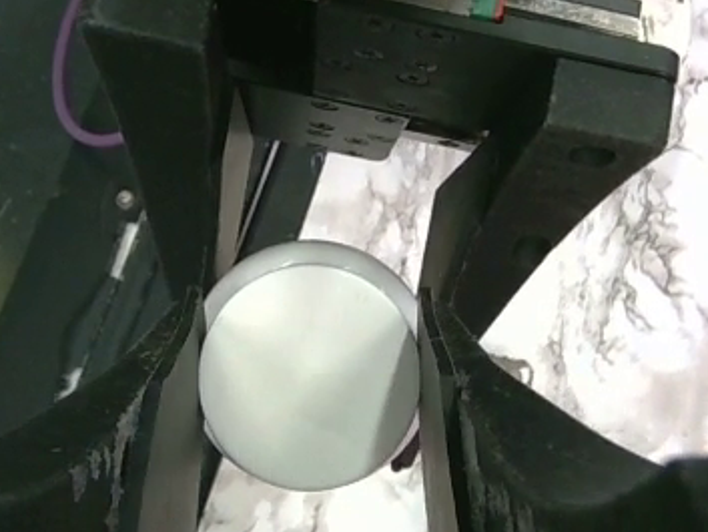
### farther from camera: the surface at (590, 360) or the surface at (424, 342)?
the surface at (590, 360)

### Is the surface at (566, 191) less than 0.08 meters away from where the picture was taken? Reply YES or NO.
NO

### How much farther away does the surface at (450, 426) sit than the surface at (624, 484)?
0.023 meters

### Give me the range from the camera to the surface at (267, 193).
0.497 meters

### What's the depth of the surface at (287, 171) in this frame?
0.500 meters

